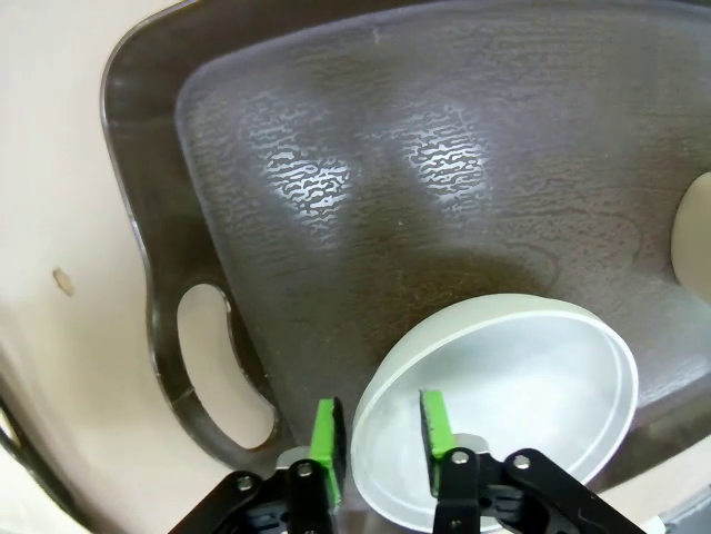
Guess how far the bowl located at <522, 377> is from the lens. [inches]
6.0
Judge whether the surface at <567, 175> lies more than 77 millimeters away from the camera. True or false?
true
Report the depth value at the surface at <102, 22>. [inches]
4.9
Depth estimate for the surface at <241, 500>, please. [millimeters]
85
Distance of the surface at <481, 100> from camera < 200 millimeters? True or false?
true
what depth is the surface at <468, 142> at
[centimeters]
14.5
